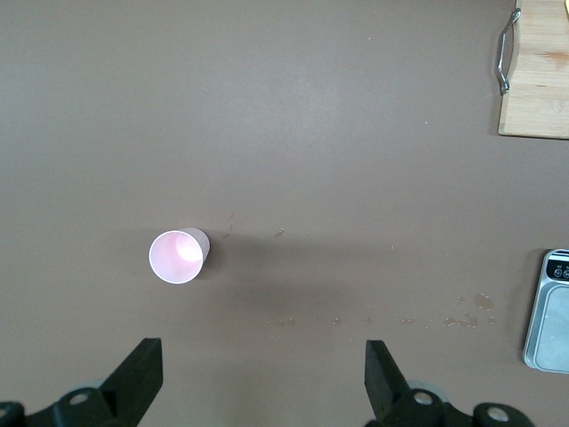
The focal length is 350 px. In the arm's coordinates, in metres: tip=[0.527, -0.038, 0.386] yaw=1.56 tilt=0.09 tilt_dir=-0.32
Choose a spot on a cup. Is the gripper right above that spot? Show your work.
Cup: at (179, 253)
Where the gripper would land: (287, 212)
Gap right in the image ≈ -0.176 m
Gap up in the image ≈ -0.061 m
Image right, in the arm's axes = (cos(yaw), sin(yaw)) = (cos(1.56), sin(1.56)) = (0.011, 1.000)
Image up, in the arm's axes = (-sin(yaw), cos(yaw)) = (-1.000, 0.011)
Move = gap right × image right + gap up × image up = -0.176 × (0.011, 1.000) + (-0.061) × (-1.000, 0.011) = (0.059, -0.177) m
New position = tip + move = (0.527, -0.038) + (0.059, -0.177) = (0.586, -0.215) m
Distance to move = √(0.059² + (-0.177)²) = 0.187 m
Lined up (within 0.02 m)? 0.187 ≥ 0.02, so no
